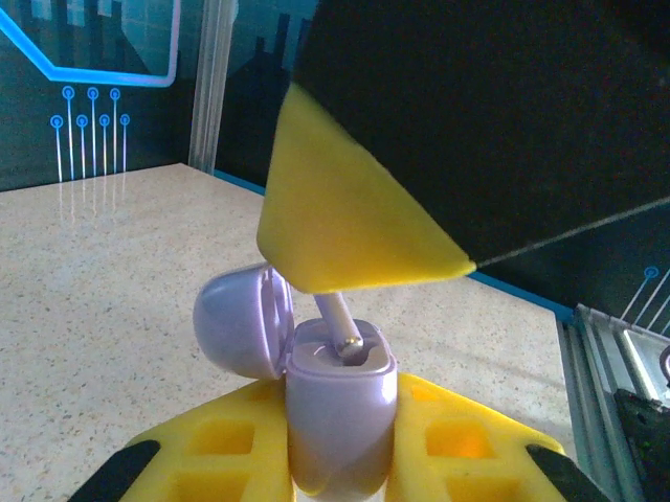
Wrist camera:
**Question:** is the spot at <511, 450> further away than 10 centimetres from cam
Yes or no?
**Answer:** No

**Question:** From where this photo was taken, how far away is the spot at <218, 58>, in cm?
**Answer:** Roughly 73.8 centimetres.

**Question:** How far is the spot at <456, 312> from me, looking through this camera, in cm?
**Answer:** It's 52.1 centimetres away.

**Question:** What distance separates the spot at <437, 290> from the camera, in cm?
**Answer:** Roughly 56.6 centimetres.

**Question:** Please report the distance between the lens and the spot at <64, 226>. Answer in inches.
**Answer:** I'd estimate 18.9 inches.

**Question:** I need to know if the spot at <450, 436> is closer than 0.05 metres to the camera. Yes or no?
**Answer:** No

